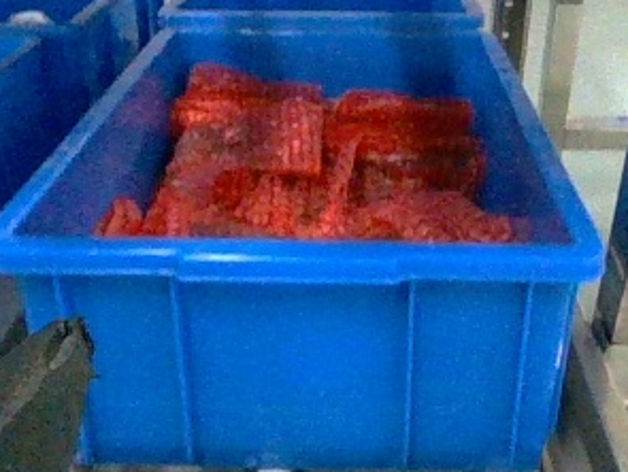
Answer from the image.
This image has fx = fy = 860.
measured depth of the spot at pixel (x=405, y=405): 52.3 centimeters
the spot at pixel (x=614, y=460) distance from viewpoint: 53.6 centimeters
distance the spot at pixel (x=575, y=432) to the spot at pixel (x=405, y=405): 15.9 centimeters
farther from viewpoint the spot at pixel (x=54, y=241) vs the spot at pixel (x=122, y=430): the spot at pixel (x=122, y=430)
the spot at pixel (x=575, y=432) z-depth: 60.8 centimeters
